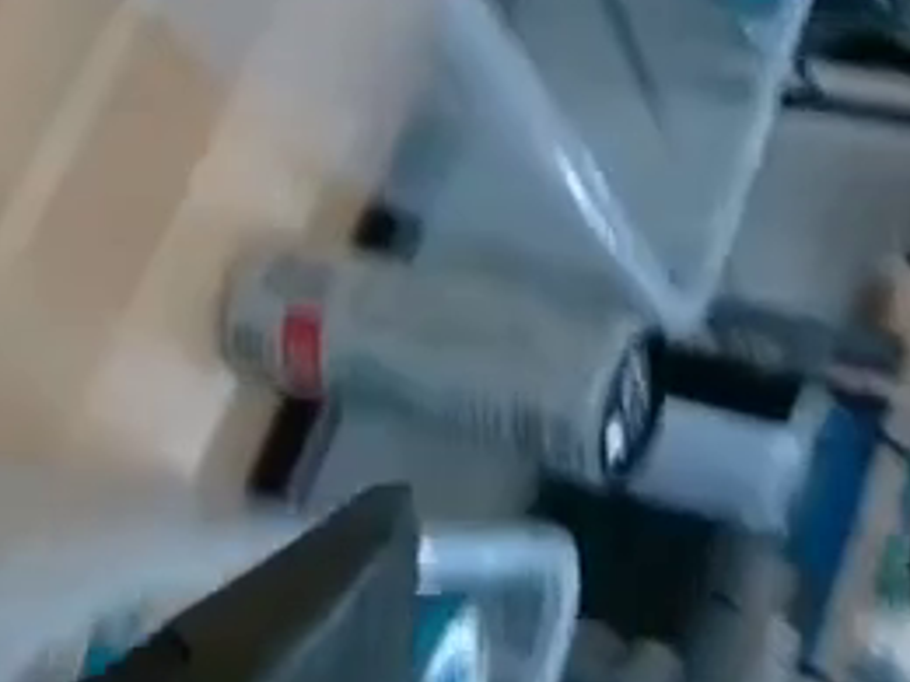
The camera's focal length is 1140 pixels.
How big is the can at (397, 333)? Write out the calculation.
Real span ≈ 16.3 cm
Opposite edges: (228, 283), (657, 412)
Apparent span = √((657 - 228)² + (412 - 283)²) = 448 px
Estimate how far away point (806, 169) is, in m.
3.785
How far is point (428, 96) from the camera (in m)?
0.501
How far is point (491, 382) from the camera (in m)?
0.344
